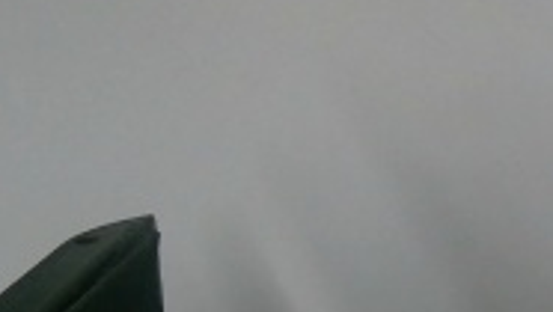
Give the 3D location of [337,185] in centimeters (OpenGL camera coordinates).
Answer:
(1.5, -0.7, -15.3)

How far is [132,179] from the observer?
163 mm

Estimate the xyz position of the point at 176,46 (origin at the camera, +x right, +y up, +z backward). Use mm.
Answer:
(-26, 30, -187)

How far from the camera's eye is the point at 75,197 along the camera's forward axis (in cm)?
16.3

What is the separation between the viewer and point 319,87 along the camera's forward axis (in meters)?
0.171

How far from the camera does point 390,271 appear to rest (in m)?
0.139

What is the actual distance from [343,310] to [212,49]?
8.5cm

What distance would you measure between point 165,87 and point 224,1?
0.034m

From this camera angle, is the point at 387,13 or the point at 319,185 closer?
the point at 319,185

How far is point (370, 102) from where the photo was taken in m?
0.166

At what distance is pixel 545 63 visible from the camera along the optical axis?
0.165 m

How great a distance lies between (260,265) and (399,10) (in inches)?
3.37

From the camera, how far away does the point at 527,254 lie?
136 millimetres

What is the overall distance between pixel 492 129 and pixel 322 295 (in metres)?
0.060

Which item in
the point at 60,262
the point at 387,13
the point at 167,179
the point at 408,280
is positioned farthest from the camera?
the point at 387,13

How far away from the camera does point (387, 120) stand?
16.2 cm

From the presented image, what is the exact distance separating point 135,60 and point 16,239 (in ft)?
0.189

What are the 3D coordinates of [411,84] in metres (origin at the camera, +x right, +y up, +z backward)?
(0.036, 0.018, -0.168)

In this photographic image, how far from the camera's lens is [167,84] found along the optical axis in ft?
0.589

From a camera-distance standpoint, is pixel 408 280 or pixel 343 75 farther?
pixel 343 75

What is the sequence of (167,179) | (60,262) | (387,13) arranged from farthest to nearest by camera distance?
(387,13), (167,179), (60,262)

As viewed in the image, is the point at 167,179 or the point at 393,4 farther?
the point at 393,4

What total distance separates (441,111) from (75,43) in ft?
0.341
